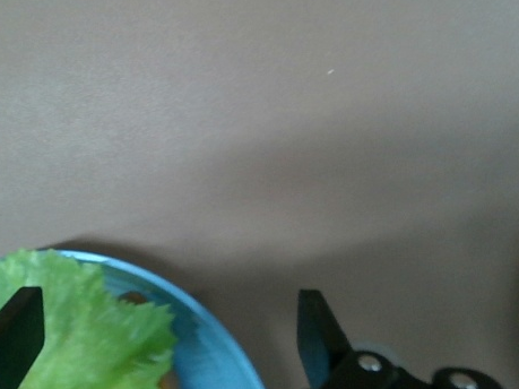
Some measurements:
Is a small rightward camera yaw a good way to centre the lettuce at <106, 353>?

no

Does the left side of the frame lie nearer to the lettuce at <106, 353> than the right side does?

yes

